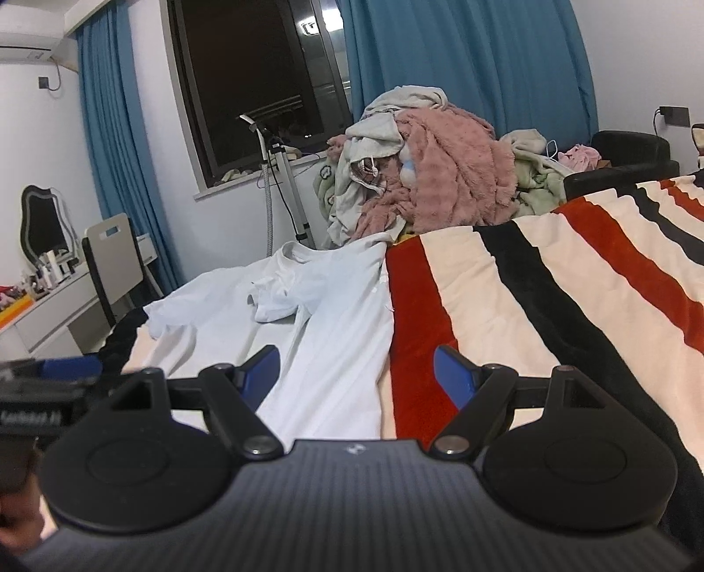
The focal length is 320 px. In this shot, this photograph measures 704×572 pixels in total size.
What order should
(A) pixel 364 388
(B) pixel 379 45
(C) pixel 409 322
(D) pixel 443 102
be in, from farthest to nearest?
1. (B) pixel 379 45
2. (D) pixel 443 102
3. (C) pixel 409 322
4. (A) pixel 364 388

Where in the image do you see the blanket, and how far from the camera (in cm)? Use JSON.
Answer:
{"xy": [549, 286], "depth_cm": 42.9}

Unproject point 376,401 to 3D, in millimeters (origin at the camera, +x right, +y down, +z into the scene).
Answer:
(19, 128, 301)

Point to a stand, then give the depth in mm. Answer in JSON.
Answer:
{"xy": [286, 173], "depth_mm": 1362}

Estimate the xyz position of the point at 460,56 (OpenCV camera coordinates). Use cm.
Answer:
(53.1, -109.1, 135.6)

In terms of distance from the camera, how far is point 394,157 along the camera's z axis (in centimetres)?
117.0

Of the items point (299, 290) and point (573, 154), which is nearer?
point (299, 290)

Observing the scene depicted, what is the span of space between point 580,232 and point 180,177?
193.4cm

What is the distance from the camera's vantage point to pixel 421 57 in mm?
1372

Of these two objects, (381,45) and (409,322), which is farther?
(381,45)

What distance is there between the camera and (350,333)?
1.365 feet

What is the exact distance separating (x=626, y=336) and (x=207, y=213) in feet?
6.353

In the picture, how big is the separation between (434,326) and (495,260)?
18.5cm

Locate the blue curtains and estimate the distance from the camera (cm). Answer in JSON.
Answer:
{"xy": [462, 57], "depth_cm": 135.7}

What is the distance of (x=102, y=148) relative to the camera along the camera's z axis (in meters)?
1.451

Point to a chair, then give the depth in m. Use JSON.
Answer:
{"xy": [115, 255], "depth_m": 1.158}

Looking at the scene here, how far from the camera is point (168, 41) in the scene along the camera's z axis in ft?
4.543

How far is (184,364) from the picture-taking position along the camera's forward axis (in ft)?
1.457

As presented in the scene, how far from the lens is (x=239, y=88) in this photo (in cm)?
160.0

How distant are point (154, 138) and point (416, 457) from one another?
2133 mm

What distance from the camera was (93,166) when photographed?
1.489 metres
